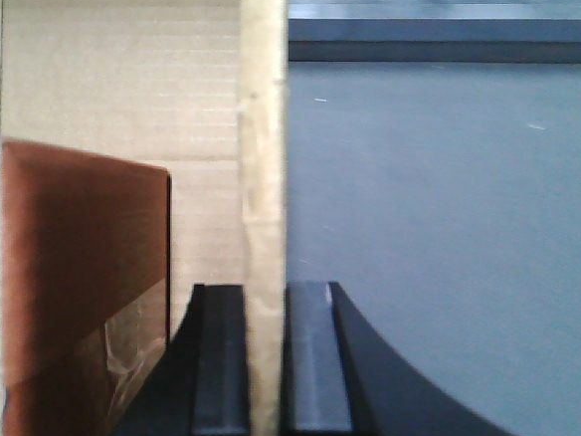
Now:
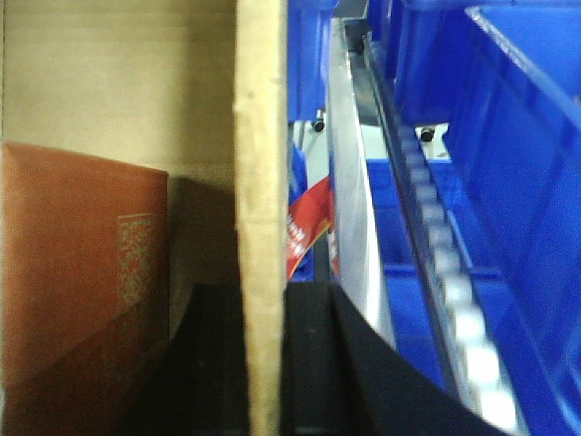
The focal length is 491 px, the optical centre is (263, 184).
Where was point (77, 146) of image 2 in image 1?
[79, 144]
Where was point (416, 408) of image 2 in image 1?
on the gripper
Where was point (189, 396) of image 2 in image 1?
on the gripper
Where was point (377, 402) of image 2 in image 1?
on the gripper
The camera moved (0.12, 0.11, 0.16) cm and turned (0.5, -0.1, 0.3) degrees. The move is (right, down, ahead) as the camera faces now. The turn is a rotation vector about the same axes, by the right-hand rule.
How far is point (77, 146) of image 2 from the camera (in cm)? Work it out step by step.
In image 1: (79, 144)
Lens distortion: small
Corrected for the turn = (79, 144) rotated by (-0.5, 0.1, -0.3) degrees = (80, 149)
Parallax in x = 80 - 77 = 3 px, too small to triangulate
Depth ~ 26.7 cm
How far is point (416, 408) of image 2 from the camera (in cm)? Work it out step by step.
In image 1: it moves with the camera, so can't triangulate
Depth ~ 6.8 cm
